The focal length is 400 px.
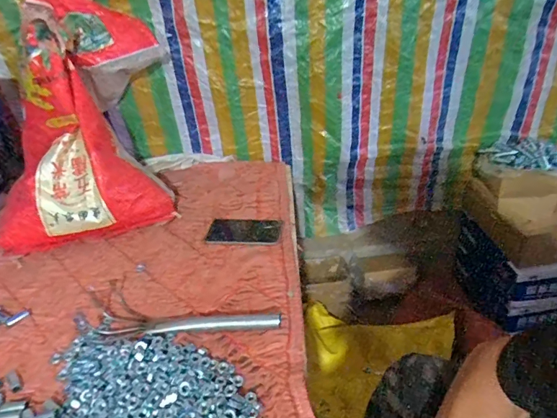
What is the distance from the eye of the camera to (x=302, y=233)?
47.18 inches

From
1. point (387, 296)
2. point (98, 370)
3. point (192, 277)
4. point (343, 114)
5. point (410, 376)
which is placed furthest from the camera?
point (387, 296)

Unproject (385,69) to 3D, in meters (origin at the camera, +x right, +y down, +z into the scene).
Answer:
(0.246, -0.319, 0.902)

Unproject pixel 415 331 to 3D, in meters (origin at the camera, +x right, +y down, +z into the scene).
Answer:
(0.377, 0.337, 1.097)

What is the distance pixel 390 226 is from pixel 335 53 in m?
0.58

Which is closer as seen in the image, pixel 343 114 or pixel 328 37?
pixel 328 37

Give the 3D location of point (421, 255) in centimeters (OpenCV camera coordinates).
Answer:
(45.3, 14.6, 125.3)

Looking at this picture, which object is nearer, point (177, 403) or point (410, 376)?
point (410, 376)

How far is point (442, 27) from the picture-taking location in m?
0.81

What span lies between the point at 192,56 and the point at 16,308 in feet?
1.95

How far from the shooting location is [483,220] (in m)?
1.09

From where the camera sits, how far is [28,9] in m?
0.74

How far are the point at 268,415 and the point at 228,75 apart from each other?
688mm

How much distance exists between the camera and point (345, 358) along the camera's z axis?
105.8 centimetres

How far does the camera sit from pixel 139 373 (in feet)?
1.89

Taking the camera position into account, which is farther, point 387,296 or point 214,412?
point 387,296

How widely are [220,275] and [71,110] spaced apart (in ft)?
1.35

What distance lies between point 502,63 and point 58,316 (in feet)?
3.53

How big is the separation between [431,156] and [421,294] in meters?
0.42

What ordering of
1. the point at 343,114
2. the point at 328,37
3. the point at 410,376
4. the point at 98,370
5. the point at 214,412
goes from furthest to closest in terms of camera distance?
the point at 343,114
the point at 328,37
the point at 98,370
the point at 214,412
the point at 410,376

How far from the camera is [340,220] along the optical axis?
1176 millimetres

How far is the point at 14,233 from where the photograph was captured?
2.778 feet

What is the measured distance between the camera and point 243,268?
75.9 centimetres
